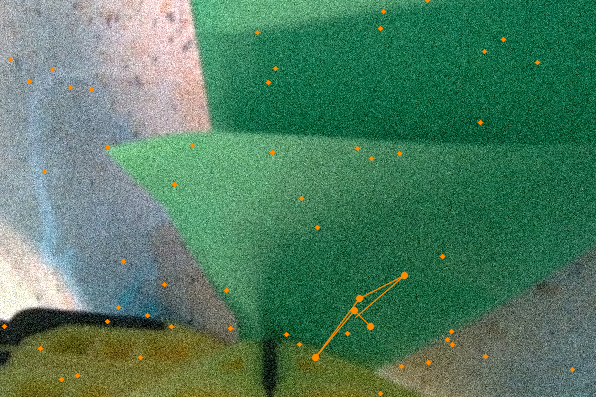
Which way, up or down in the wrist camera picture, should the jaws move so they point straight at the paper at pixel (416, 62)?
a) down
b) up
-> b
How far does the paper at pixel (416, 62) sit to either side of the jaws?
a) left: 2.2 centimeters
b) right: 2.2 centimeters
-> b
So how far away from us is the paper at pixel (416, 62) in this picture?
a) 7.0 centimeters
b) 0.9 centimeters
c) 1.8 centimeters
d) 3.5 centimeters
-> a
